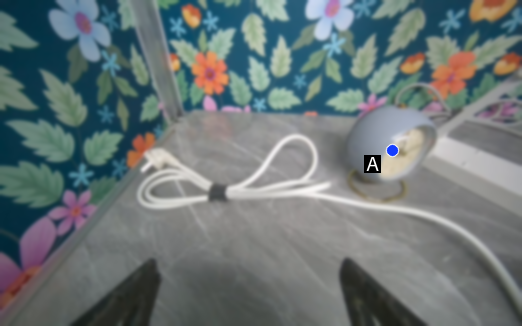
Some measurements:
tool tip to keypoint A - 7.9 inches
